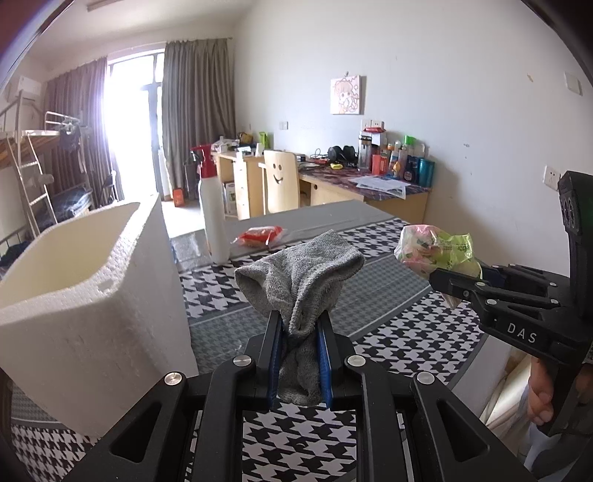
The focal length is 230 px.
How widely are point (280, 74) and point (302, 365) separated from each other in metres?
2.598

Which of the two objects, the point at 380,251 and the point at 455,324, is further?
the point at 380,251

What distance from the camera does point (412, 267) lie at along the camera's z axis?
0.179m

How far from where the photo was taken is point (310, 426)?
161mm

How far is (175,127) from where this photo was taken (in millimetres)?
2696

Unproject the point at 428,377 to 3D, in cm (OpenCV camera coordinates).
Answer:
(4.4, 4.0, 6.0)

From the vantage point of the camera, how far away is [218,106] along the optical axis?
2886mm

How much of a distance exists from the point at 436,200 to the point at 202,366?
1266 millimetres

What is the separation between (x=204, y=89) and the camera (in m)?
2.622

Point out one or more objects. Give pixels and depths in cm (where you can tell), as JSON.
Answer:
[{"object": "white pump bottle", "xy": [213, 223], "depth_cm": 33.7}, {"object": "red snack packet", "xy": [261, 235], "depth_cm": 42.3}, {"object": "white foam box", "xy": [74, 289]}, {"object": "grey sock", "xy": [304, 274], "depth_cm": 11.8}]

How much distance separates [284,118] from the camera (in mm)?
2018

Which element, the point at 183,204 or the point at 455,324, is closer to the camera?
the point at 455,324

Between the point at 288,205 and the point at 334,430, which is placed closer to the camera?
the point at 334,430

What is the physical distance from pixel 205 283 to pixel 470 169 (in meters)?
1.197

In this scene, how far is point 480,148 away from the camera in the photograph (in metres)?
0.727

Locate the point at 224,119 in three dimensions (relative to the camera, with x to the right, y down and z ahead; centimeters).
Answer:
(-119.7, -222.5, 303.8)

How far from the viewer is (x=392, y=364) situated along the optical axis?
0.708ft

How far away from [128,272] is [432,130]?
1.330 metres
